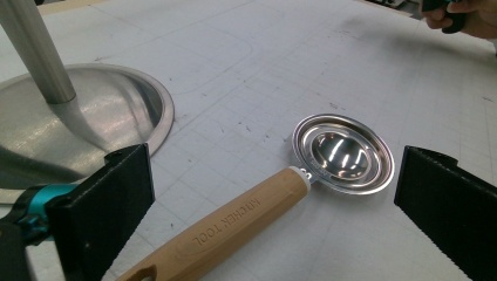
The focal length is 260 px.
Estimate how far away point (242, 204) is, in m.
0.139
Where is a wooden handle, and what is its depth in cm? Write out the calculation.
Location: (202, 246)
Opposite edges: (205, 217), (230, 254)
Size in pixels = sqrt((230 - 205)^2 + (254 - 217)^2) = 45 px
True size: about 2.2 cm
Distance from the camera = focal length * true size / size in pixels = 260 * 2.2 / 45 = 12.7 cm
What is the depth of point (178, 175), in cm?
16.8
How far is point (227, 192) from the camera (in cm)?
16.4
